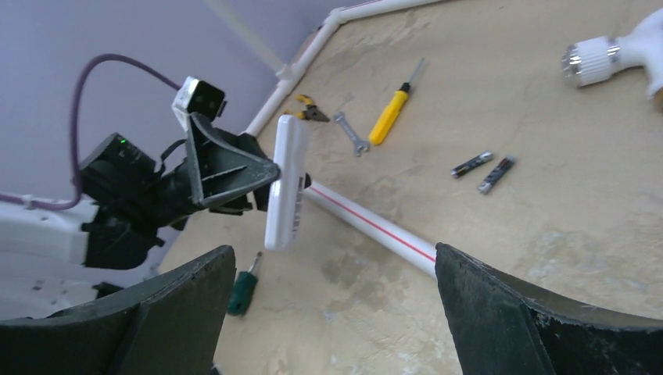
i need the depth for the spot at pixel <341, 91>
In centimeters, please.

roughly 62.1 centimeters

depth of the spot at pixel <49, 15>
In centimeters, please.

roughly 62.3 centimeters

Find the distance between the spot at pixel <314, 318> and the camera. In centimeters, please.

roughly 38.3 centimeters

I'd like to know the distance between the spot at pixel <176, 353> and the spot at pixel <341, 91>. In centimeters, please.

roughly 57.8 centimeters

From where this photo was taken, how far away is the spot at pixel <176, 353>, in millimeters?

roughly 93 millimeters

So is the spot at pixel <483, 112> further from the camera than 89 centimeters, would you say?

no

